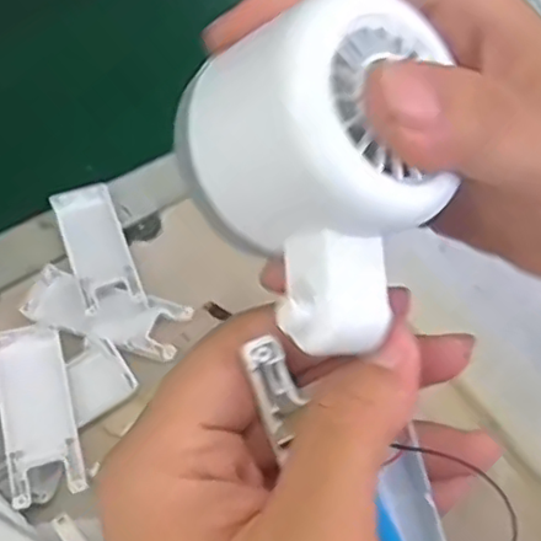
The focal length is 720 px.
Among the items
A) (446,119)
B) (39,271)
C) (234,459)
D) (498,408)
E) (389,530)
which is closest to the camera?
(446,119)

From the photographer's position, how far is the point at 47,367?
0.456m

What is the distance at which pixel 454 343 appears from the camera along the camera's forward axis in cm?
20.2

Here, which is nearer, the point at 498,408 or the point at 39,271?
the point at 498,408

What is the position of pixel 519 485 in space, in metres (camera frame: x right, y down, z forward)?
(0.152, 0.131, 0.427)

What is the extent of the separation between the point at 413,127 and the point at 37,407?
0.356 meters

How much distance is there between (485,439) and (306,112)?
0.113m

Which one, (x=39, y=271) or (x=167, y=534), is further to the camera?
(x=39, y=271)

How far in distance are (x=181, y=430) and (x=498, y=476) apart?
1.026 feet

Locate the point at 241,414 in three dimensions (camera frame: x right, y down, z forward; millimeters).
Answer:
(-7, 37, 187)

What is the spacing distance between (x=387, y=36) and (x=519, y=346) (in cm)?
34.0

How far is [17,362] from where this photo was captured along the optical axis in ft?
1.486

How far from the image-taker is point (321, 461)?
0.524ft

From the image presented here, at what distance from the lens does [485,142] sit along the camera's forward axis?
0.158m

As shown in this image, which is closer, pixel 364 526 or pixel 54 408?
pixel 364 526

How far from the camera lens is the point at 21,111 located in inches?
30.34

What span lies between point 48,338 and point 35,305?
0.040 meters

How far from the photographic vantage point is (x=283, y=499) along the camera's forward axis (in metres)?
0.159

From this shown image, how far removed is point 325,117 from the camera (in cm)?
15.1

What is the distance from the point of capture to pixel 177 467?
0.172 m

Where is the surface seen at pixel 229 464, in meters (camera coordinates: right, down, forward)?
(-0.010, 0.047, 0.178)

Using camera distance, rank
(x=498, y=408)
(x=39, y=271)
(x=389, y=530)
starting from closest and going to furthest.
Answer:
(x=389, y=530), (x=498, y=408), (x=39, y=271)

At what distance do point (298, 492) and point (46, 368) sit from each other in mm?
329
